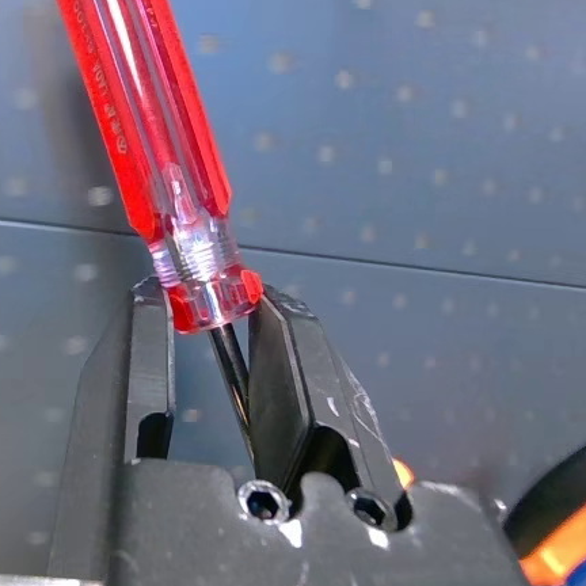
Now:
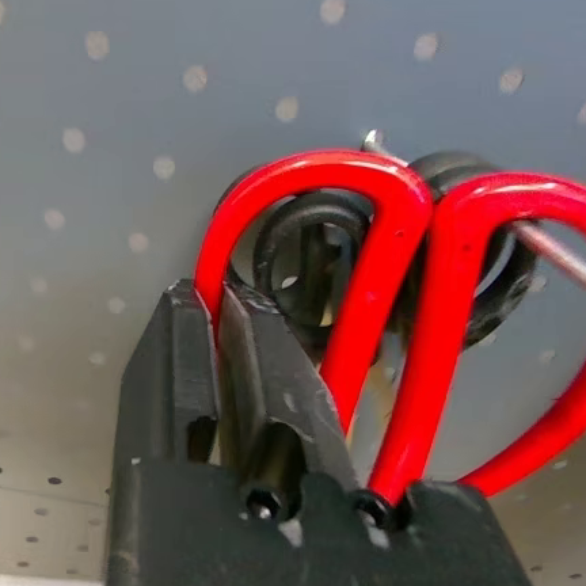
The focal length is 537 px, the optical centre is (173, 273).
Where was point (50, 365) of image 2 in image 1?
out of view
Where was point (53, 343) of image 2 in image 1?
out of view
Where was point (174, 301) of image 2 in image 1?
on the gripper
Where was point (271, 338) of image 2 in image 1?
on the gripper
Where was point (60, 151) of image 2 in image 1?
out of view
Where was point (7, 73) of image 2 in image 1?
out of view
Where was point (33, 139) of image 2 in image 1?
out of view
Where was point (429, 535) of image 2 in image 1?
on the gripper
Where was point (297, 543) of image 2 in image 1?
on the gripper
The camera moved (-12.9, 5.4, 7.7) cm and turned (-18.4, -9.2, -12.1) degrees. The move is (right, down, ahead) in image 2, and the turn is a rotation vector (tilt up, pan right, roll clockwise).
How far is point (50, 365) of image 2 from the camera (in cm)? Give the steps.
Same point in image 1: out of view, so can't triangulate
Depth ≈ 18.3 cm
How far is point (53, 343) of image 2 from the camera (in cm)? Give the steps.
Same point in image 1: out of view, so can't triangulate
Depth ≈ 17.8 cm
